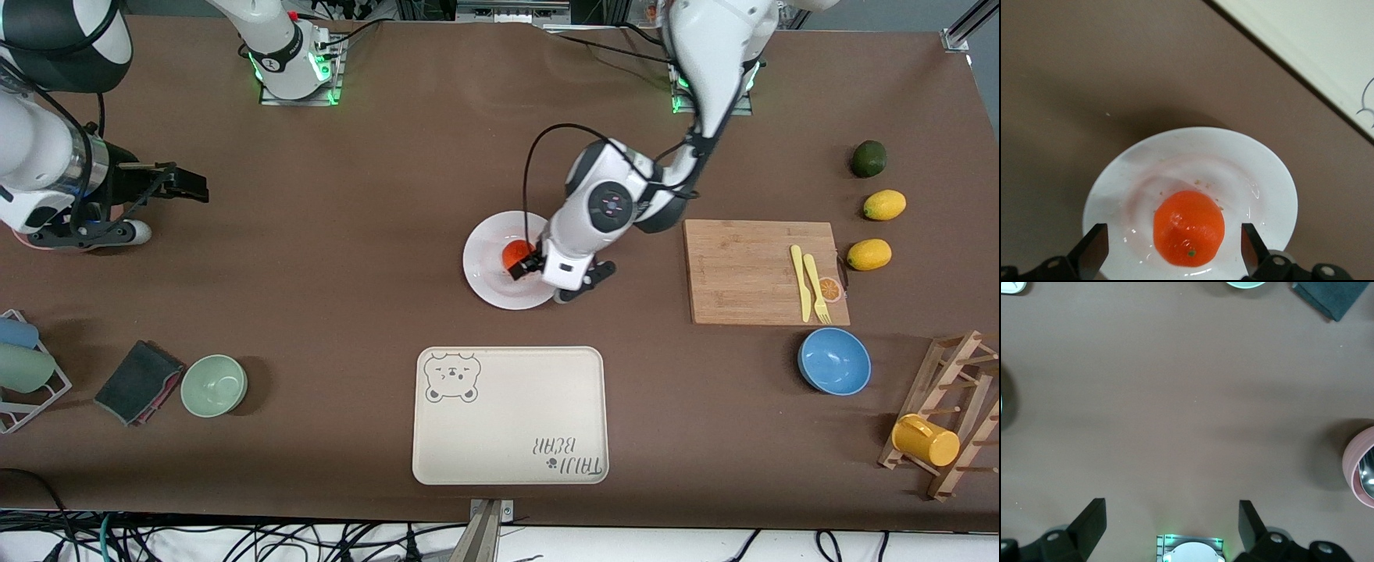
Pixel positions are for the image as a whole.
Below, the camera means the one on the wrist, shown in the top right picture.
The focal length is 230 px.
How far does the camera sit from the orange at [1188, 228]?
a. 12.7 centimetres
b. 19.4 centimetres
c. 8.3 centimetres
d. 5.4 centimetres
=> b
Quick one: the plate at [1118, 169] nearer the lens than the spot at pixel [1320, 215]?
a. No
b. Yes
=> b
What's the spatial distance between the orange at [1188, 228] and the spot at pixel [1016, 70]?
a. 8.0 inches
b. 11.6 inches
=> a
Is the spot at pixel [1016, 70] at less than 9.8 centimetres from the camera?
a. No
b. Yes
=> a
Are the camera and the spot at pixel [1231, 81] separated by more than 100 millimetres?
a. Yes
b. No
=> a
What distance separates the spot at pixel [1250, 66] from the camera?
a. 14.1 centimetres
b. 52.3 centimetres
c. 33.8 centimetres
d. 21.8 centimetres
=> d
